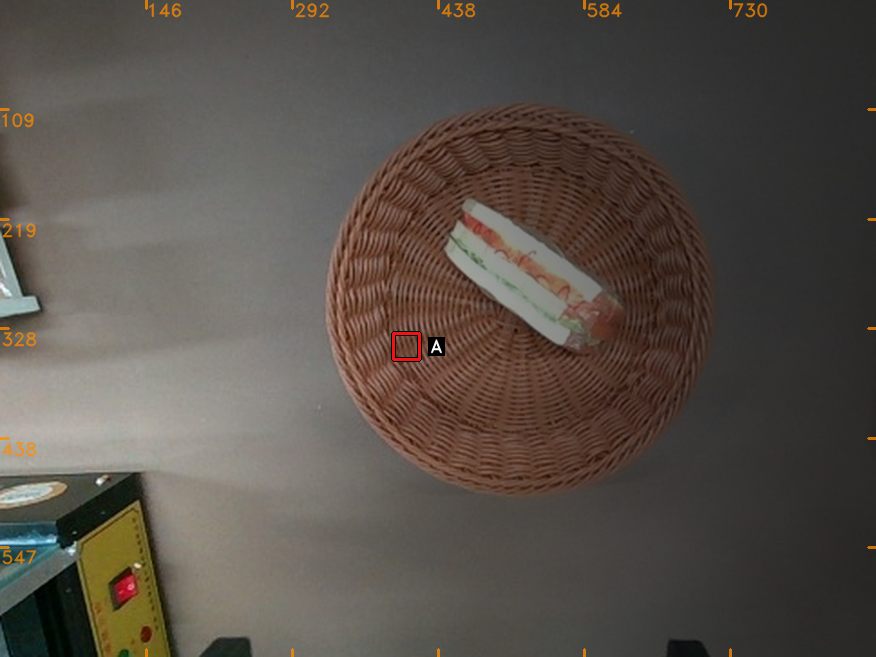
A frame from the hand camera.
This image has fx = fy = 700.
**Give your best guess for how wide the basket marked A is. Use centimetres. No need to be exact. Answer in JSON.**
{"result_cm": 29}

